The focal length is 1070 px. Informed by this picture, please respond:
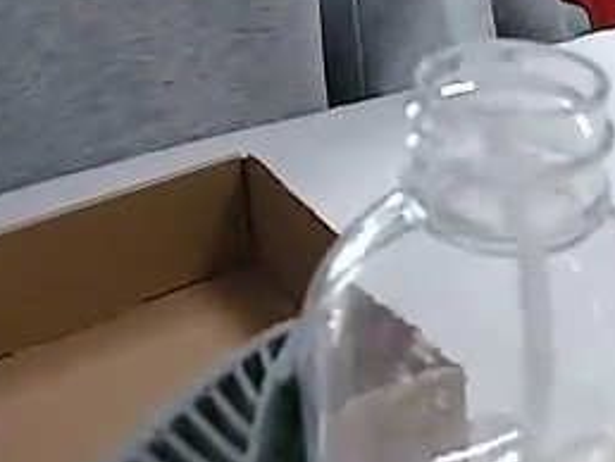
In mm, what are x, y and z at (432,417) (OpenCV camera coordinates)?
(13, 19, 110)

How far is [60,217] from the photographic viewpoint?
41.4 cm

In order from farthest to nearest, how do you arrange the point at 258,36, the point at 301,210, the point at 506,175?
the point at 258,36 > the point at 301,210 > the point at 506,175

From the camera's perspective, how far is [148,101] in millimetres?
518

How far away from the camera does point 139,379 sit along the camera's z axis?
410 mm

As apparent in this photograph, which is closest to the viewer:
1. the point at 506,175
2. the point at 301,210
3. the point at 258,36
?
the point at 506,175

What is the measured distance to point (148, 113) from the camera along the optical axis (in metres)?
0.522

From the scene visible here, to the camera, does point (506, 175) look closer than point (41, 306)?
Yes

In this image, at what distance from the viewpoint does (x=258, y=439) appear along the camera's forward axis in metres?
0.107

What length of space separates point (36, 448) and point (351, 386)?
29.3cm

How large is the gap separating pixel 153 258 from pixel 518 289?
0.339 meters

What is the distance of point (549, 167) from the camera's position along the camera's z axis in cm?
10.4

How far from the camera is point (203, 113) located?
53.6 centimetres

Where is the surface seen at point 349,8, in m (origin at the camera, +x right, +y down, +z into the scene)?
(0.022, -0.119, 0.569)

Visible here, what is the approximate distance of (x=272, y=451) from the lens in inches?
4.28

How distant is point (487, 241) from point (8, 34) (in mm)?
397

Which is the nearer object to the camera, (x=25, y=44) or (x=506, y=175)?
(x=506, y=175)

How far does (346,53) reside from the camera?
580 mm

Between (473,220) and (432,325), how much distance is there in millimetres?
11

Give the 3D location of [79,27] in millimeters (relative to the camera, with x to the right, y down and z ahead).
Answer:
(-99, -90, 481)

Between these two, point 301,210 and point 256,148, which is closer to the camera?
point 301,210

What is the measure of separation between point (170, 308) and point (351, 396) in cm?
33.4

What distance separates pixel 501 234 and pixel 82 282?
33.8cm
